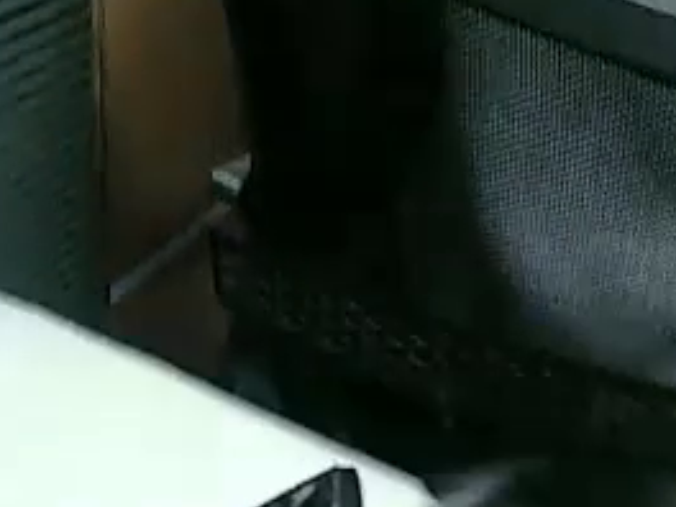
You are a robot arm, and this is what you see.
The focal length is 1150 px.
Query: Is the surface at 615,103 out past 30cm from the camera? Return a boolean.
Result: true
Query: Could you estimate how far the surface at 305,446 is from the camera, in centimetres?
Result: 49.7cm
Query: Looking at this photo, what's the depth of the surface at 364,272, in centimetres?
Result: 76.2cm
